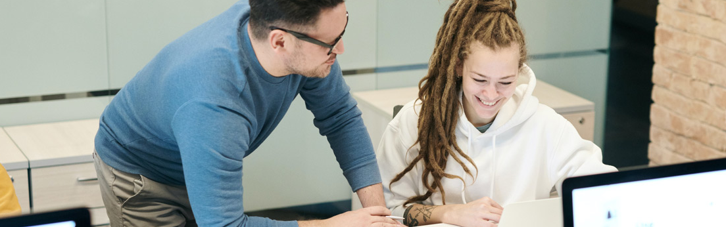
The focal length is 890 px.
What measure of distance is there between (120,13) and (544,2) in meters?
1.73

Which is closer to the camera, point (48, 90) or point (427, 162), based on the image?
point (427, 162)

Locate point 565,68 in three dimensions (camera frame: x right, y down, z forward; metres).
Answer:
(0.90, -0.20, 3.91)

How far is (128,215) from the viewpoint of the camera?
2044mm

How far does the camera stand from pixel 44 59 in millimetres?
3197

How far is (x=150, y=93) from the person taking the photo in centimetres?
184

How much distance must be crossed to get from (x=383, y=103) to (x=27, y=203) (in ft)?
4.29

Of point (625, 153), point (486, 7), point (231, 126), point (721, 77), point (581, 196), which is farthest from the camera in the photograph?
point (625, 153)

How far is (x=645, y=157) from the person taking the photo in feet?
14.4

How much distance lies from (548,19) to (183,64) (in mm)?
2384

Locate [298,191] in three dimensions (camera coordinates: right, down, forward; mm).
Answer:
(-266, 326, 3710)

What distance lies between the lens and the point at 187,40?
5.96ft

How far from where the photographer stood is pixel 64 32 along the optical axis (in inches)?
126

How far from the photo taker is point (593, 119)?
11.6 ft

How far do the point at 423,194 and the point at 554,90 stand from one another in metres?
1.75

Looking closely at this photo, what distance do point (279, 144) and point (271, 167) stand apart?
0.34ft

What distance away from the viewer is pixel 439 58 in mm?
2104

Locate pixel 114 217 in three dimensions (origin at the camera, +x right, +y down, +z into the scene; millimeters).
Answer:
(-580, 244, 2108)

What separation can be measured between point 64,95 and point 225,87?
178cm

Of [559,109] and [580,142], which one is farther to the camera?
[559,109]

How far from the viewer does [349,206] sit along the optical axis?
151 inches

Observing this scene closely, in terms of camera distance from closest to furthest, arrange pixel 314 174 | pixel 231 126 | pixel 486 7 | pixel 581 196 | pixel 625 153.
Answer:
pixel 581 196 → pixel 231 126 → pixel 486 7 → pixel 314 174 → pixel 625 153

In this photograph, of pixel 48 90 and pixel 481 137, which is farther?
pixel 48 90
